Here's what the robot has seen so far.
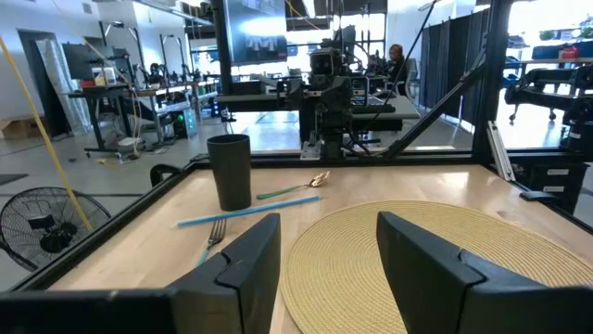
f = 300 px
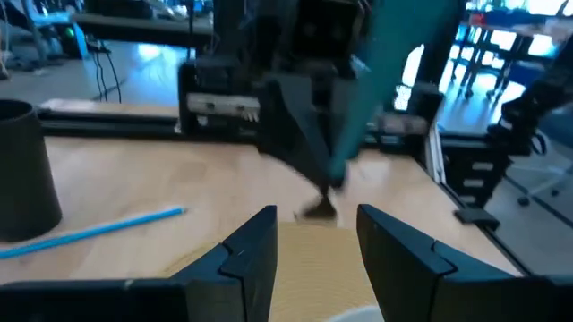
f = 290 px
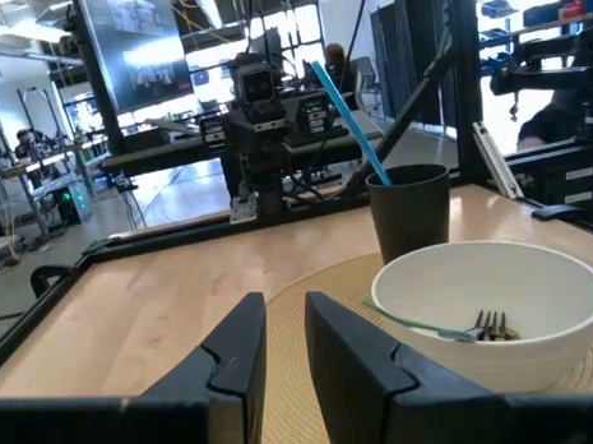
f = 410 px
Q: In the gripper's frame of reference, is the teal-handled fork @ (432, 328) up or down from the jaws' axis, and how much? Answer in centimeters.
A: down by 10.1
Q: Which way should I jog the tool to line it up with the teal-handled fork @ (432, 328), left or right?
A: right
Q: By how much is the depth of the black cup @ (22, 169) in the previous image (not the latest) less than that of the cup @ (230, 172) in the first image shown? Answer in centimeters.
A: 25.6
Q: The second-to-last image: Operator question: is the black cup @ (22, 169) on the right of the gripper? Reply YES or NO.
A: NO
